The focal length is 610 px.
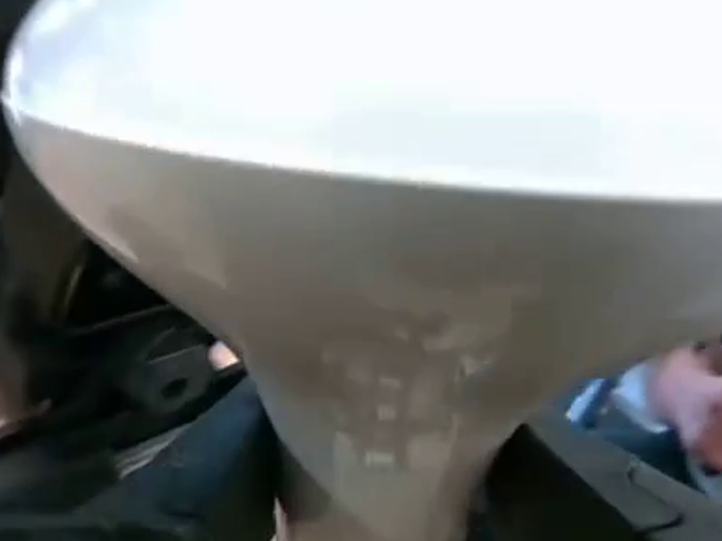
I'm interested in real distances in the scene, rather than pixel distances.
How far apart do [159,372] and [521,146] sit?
4.94 inches

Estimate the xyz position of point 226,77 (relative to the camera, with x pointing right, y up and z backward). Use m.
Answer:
(-0.012, 0.018, -0.055)

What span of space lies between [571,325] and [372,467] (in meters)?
0.032

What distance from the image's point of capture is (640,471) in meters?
0.072

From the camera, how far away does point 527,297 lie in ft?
0.181

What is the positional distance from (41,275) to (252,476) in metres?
0.084

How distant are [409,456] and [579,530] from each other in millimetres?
20

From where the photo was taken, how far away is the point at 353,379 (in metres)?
0.065

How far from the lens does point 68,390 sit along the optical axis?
13.8 cm

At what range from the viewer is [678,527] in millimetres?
59

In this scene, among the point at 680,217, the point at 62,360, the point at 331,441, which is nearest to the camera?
the point at 680,217

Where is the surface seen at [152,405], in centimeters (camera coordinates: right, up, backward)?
(-5.5, -3.5, -15.2)

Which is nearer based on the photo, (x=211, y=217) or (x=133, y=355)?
(x=211, y=217)

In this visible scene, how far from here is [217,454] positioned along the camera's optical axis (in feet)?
0.238

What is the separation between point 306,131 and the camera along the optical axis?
5.1 cm

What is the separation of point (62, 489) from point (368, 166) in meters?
0.119

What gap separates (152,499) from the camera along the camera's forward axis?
0.061 metres

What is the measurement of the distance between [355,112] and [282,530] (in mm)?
70

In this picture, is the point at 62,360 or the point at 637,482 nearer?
the point at 637,482

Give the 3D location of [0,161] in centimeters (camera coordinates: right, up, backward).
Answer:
(-9.7, 2.9, -15.5)

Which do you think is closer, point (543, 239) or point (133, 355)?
point (543, 239)

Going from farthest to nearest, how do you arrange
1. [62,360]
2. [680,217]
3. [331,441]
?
[62,360], [331,441], [680,217]

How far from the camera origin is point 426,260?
0.173ft
